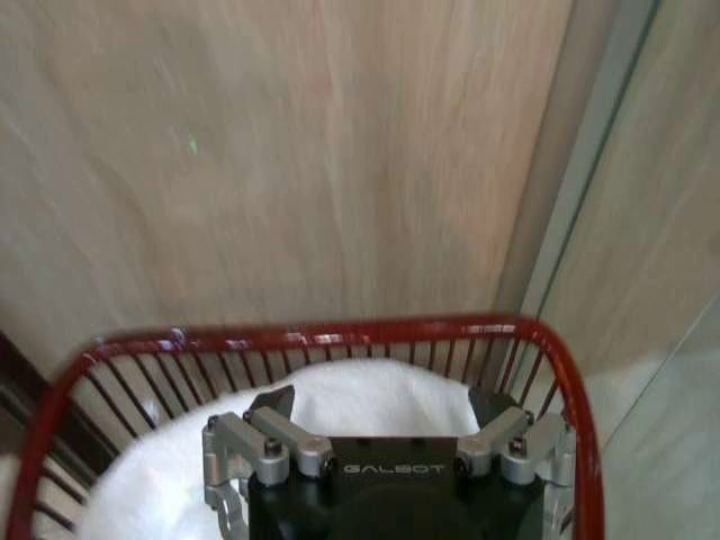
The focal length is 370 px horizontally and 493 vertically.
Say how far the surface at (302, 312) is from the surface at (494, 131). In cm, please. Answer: 22.7cm
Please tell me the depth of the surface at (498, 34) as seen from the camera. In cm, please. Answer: 26.8cm
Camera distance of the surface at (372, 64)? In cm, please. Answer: 26.6cm
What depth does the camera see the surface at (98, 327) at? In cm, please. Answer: 35.7cm
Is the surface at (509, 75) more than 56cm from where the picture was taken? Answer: no
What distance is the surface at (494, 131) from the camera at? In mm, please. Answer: 309mm
